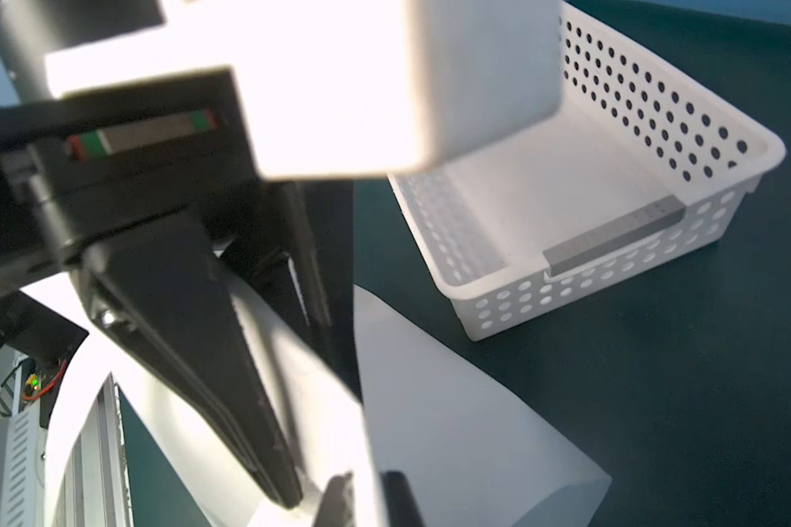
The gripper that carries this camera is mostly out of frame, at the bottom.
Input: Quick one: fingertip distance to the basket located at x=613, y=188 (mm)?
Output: 366 millimetres.
